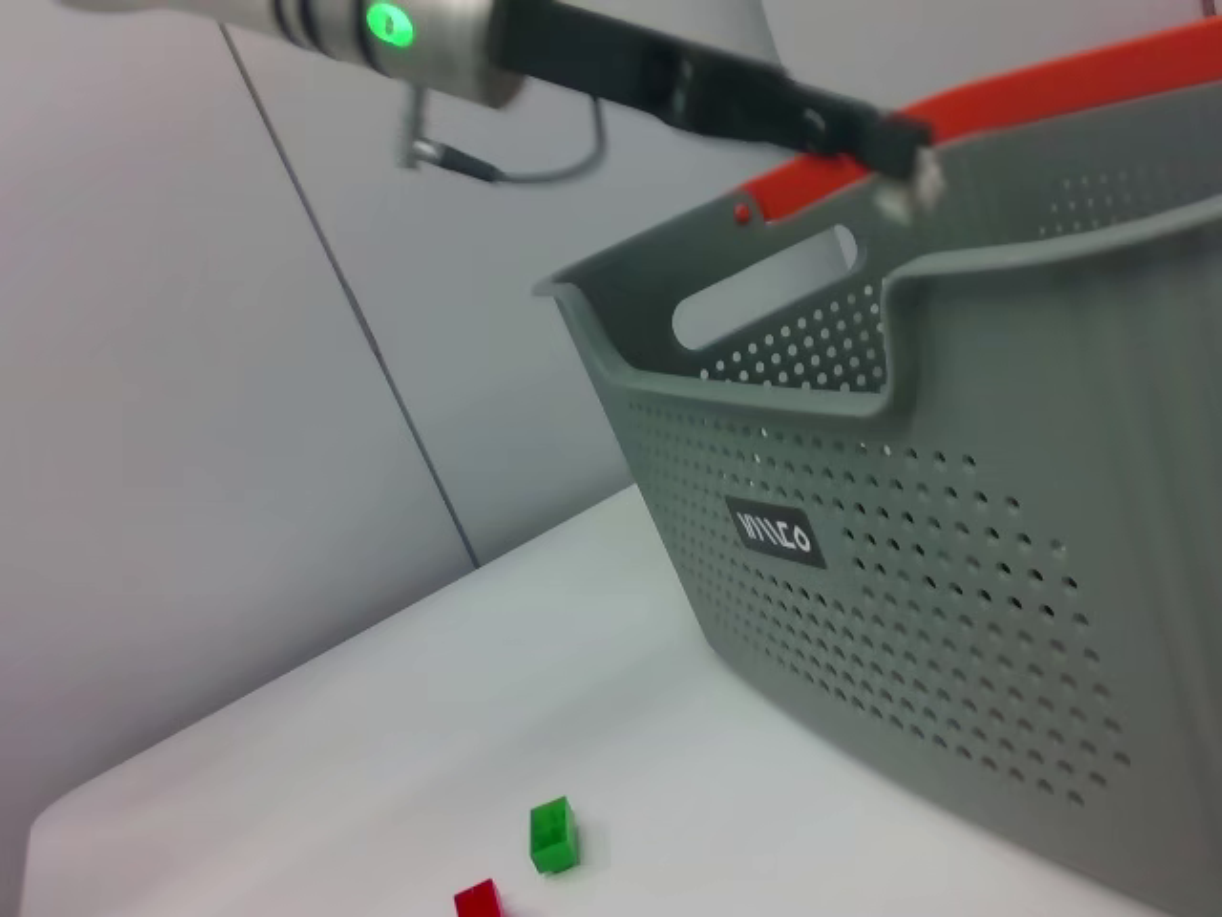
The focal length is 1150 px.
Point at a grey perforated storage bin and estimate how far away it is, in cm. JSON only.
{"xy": [982, 421], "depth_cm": 26.8}
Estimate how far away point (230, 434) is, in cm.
75.1
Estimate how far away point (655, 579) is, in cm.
66.6
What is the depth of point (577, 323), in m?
0.460
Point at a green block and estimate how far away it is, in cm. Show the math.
Pixel: (554, 826)
Edges: (550, 802), (557, 872)
Size in pixels = √((557 - 550)² + (872 - 802)²) = 70 px
True size ≈ 2.9 cm
Distance = focal length × true size / size in pixels = 1150 × 2.9 / 70 = 47.6 cm
